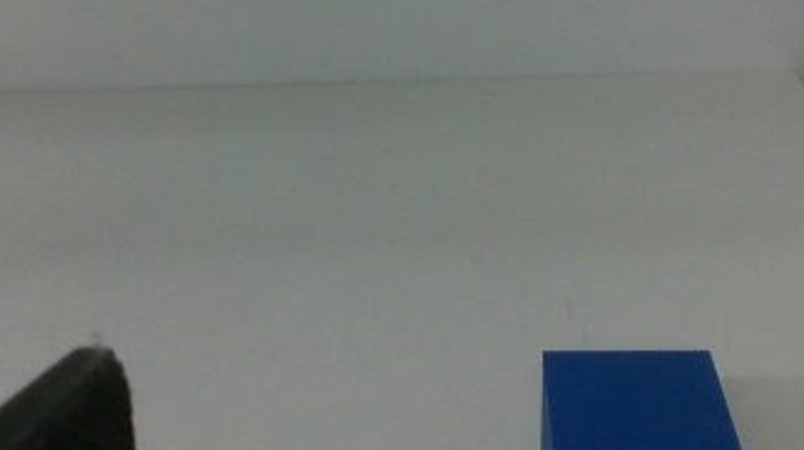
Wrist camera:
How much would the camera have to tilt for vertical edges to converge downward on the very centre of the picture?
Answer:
About 59 degrees.
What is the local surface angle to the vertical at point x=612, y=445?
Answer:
About 89 degrees.
